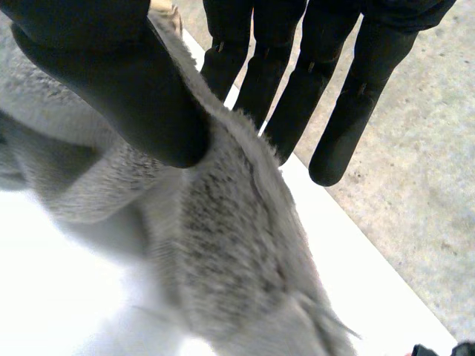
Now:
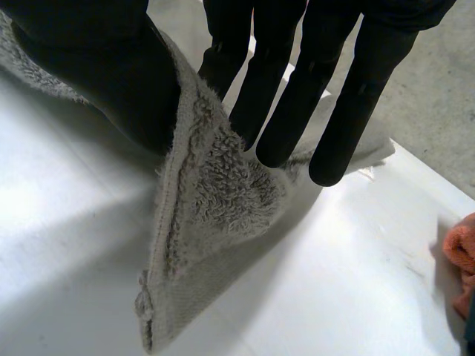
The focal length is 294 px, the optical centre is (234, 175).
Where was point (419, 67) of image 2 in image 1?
[404, 191]
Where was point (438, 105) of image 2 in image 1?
[415, 228]
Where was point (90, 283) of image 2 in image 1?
out of view
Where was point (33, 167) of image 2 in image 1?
[76, 333]
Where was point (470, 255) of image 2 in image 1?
out of view
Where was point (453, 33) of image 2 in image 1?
[435, 173]
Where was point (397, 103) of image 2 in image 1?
[381, 216]
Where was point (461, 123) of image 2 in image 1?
[433, 248]
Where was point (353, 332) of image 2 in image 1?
out of view
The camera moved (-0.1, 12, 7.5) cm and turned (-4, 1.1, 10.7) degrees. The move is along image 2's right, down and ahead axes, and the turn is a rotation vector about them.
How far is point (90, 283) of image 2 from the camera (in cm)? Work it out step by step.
Same point in image 1: out of view, so can't triangulate
Depth by eye ~ 11.0 cm
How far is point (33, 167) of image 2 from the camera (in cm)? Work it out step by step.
Same point in image 1: (76, 333)
Lens distortion: small
Corrected for the turn = (76, 333) rotated by (4, -1.1, -10.7) degrees = (104, 335)
Shift in y = 335 - 167 = 168 px
Pixels from centre = 335 - 175 = 160 px
Depth = (focal length * move down - pixels from centre * move ahead) / shift = (294 * 12 - 160 * 7.5) / 168 = (3528 - 1200) / 168 = 2328 / 168 = 13.9 cm
